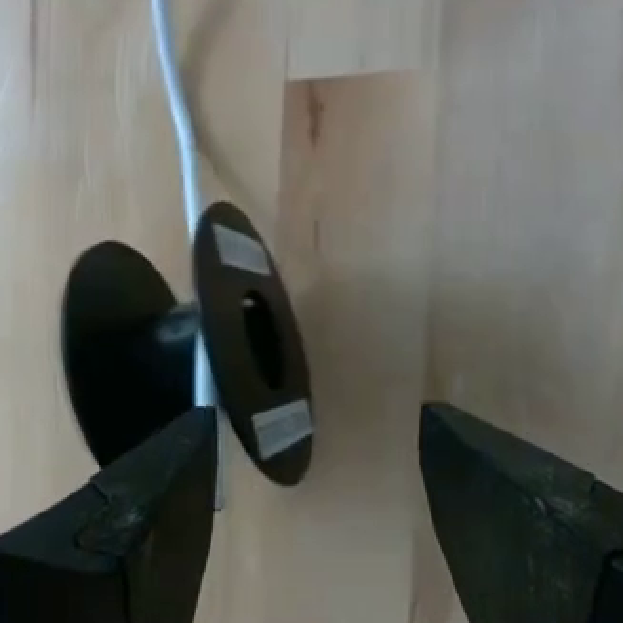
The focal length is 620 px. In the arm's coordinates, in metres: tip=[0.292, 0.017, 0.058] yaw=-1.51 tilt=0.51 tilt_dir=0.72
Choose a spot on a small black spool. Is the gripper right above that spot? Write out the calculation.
Small black spool: pixel (130, 328)
Spot straight below the gripper: (370, 404)
Error right in the picture ≈ -0.046 m
Error up in the picture ≈ 0.020 m
Picture right, in the arm's axes = (cos(yaw), sin(yaw)) = (cos(-1.51), sin(-1.51)) = (0.061, -0.998)
Picture up, in the arm's axes = (-sin(yaw), cos(yaw)) = (0.998, 0.061)
Move = error right × picture right + error up × picture up = -0.046 × (0.061, -0.998) + 0.020 × (0.998, 0.061) = (0.017, 0.047) m
Goal = tip + move = (0.292, 0.017) + (0.017, 0.047) = (0.309, 0.064) m
Distance to move = √(0.017² + 0.047²) = 0.050 m
Lined up (within 0.02 m)? 0.050 ≥ 0.02, so no
